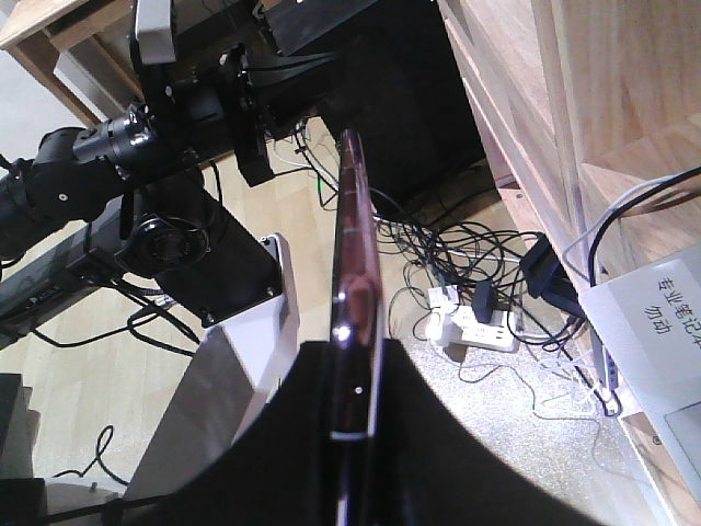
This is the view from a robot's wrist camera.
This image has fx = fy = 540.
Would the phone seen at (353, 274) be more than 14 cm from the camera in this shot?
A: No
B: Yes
A: No
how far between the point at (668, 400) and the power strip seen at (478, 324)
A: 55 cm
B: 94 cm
B: 94 cm
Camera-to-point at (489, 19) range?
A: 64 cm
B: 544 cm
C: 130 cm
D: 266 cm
A: 64 cm
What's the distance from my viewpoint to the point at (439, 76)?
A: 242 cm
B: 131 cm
B: 131 cm
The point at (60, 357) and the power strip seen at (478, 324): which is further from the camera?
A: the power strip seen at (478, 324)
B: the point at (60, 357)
B: the point at (60, 357)
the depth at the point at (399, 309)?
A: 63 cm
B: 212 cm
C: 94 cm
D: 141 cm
D: 141 cm
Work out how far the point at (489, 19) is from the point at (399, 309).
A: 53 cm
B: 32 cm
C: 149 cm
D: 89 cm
D: 89 cm
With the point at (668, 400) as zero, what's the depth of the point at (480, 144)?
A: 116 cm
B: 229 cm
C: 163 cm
A: 116 cm
